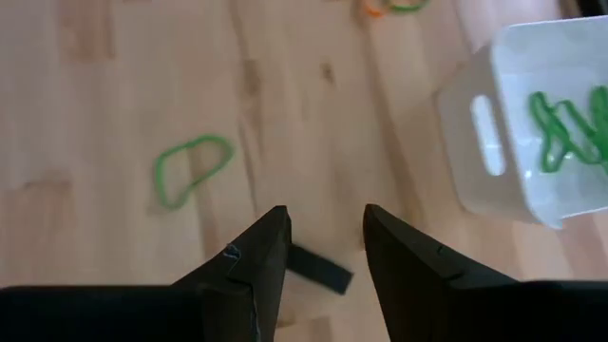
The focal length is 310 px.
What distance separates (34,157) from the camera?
0.231 meters

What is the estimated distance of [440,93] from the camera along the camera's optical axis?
0.893ft

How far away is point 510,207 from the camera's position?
207 millimetres

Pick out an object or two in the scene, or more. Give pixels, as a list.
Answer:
- green band [190, 166]
- small black rubber band [319, 269]

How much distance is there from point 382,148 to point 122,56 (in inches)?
9.03

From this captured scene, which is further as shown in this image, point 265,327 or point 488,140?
point 488,140

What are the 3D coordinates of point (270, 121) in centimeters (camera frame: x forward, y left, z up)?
(25.9, 2.7, 3.9)

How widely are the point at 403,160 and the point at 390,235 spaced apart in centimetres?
19.9

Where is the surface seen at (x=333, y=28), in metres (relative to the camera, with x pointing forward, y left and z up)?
(0.277, -0.028, 0.126)

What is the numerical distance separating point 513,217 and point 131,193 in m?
0.280

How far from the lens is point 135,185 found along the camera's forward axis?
0.781ft

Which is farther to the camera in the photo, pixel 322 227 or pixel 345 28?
pixel 345 28

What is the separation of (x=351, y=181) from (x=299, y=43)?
0.425 feet

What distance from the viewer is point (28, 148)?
0.760ft

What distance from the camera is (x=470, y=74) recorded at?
0.226 m

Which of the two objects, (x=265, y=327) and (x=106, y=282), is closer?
(x=265, y=327)

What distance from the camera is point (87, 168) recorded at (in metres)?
0.235

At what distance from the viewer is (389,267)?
0.083m
